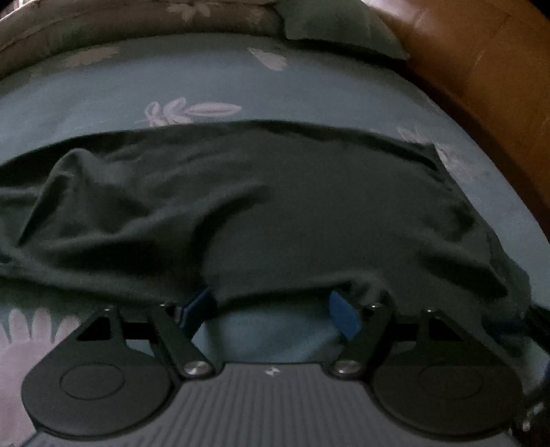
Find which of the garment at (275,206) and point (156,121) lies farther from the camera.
Point (156,121) sits farther back.
